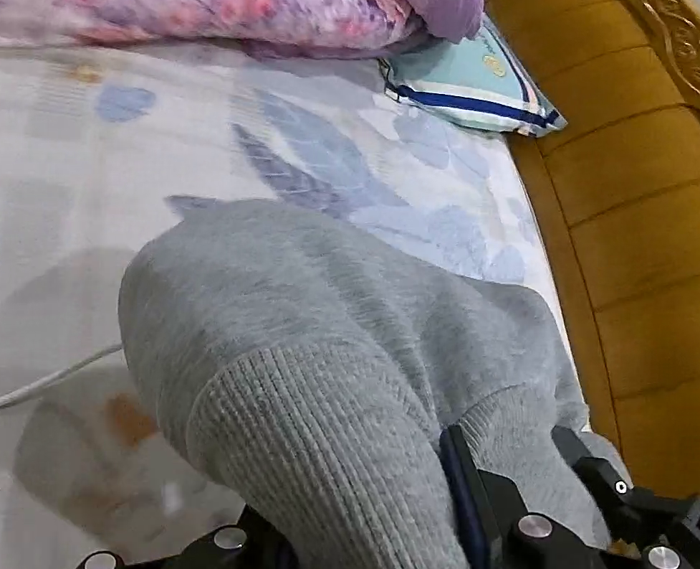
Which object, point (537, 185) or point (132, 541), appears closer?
point (132, 541)

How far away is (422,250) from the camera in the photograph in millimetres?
623

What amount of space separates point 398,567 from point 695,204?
88.5cm

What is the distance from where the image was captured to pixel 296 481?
0.246ft

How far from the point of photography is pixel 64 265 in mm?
316

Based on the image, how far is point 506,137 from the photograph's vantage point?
0.949 meters

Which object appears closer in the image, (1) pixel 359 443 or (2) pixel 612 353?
(1) pixel 359 443

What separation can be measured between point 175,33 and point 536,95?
2.462 feet

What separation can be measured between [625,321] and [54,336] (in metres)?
0.879

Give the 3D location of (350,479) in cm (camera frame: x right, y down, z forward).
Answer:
(0.0, 3.5, 7.4)

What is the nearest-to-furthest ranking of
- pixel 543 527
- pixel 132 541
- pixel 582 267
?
pixel 543 527 < pixel 132 541 < pixel 582 267

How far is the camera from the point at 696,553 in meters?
0.122

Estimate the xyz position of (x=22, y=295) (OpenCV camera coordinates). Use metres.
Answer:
(-0.268, 0.000, 0.285)

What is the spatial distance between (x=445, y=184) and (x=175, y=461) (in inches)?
23.49

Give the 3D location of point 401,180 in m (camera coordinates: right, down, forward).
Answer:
(0.076, -0.159, 0.652)

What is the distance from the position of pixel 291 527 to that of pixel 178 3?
1.727 feet

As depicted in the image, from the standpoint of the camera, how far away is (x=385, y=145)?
0.660 m

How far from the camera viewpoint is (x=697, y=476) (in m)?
0.567

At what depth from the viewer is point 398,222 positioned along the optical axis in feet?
2.005

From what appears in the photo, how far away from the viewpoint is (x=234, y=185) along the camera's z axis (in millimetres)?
460

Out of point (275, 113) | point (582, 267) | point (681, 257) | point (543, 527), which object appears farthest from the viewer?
point (582, 267)

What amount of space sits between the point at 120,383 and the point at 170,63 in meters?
0.375
